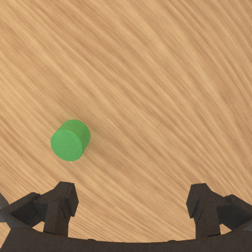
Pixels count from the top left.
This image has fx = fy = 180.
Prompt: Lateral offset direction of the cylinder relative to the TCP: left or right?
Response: left

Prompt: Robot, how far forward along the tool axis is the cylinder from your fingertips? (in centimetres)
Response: about 4.9 centimetres

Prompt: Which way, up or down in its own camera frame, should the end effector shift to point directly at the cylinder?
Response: up

